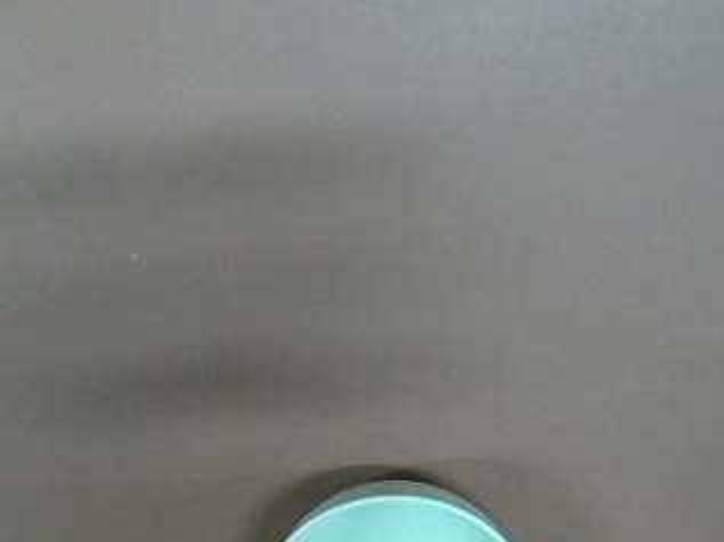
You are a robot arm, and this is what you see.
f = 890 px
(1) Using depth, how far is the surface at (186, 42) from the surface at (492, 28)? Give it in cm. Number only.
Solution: 13.7
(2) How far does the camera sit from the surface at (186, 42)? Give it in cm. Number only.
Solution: 40.7
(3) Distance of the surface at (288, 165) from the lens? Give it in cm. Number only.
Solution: 41.9
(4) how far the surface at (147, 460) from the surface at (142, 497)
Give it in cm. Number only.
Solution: 2.2
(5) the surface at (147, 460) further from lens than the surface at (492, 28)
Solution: yes
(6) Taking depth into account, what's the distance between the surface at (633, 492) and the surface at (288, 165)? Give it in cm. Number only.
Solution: 24.4
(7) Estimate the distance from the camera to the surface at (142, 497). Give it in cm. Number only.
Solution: 46.7
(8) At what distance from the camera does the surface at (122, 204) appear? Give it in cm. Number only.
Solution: 42.7
